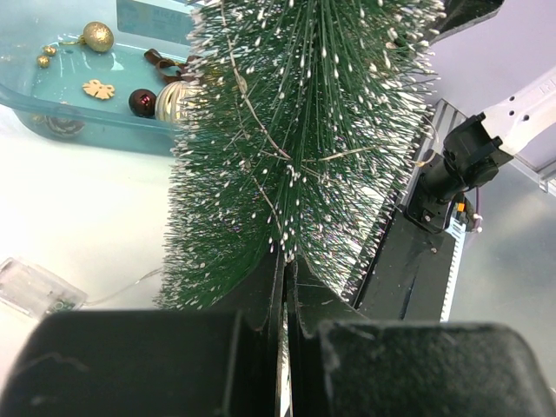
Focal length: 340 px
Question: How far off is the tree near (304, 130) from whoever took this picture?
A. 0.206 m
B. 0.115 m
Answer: B. 0.115 m

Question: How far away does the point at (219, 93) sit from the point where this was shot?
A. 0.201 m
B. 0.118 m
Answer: B. 0.118 m

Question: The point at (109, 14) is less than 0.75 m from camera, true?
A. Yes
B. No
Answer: A. Yes

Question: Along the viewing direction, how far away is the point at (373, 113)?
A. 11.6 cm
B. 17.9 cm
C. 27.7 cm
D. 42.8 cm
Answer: A. 11.6 cm

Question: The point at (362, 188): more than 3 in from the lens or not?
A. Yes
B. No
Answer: A. Yes

